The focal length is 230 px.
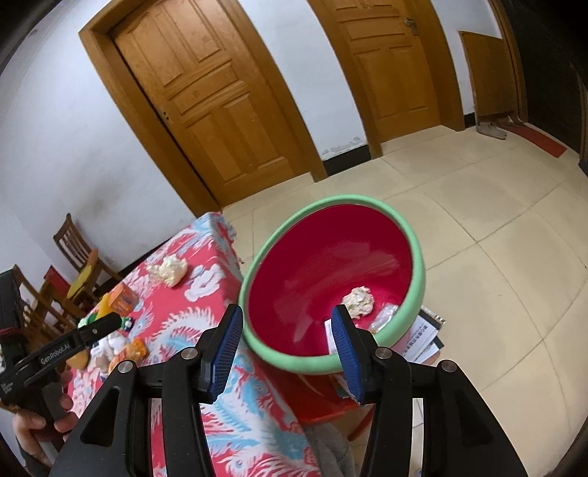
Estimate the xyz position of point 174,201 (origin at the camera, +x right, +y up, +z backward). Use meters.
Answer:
(-0.826, 0.356, -1.470)

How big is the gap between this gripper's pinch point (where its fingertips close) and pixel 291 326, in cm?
28.9

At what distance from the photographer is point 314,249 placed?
389mm

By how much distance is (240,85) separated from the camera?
1.199 metres

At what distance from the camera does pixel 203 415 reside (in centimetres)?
16.4

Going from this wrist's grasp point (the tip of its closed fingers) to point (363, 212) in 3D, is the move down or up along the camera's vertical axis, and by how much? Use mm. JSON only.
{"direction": "up", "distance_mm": 92}

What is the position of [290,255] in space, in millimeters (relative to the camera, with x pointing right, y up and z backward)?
(3, -7, -380)

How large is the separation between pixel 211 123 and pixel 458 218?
163.0cm

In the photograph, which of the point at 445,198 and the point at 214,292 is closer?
the point at 214,292

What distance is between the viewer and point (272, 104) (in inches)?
51.51

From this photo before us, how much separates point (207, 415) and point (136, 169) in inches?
64.10

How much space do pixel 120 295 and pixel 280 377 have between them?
0.320m

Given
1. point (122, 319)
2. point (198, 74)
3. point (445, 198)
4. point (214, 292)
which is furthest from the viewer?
point (198, 74)

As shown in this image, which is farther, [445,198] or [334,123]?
[334,123]

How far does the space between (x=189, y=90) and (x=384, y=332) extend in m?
1.741

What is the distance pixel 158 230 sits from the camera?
5.230ft

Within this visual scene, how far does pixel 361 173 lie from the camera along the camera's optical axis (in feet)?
4.522

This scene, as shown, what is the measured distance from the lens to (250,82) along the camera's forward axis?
3.903 feet

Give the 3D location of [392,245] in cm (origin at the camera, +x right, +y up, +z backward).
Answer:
(14.9, 0.9, -30.5)

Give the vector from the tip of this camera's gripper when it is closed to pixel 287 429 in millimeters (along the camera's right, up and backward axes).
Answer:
(-2, -121, -26)

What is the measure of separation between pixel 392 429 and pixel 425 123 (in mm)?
2119

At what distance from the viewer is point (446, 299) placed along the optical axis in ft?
2.087

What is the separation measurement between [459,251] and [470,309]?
0.259m

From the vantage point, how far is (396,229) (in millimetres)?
264

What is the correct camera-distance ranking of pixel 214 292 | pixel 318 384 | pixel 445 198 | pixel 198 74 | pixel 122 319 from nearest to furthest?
1. pixel 214 292
2. pixel 122 319
3. pixel 318 384
4. pixel 445 198
5. pixel 198 74

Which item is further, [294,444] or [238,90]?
[238,90]

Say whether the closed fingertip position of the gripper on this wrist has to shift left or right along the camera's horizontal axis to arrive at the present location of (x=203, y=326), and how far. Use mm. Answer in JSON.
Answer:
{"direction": "left", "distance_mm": 103}
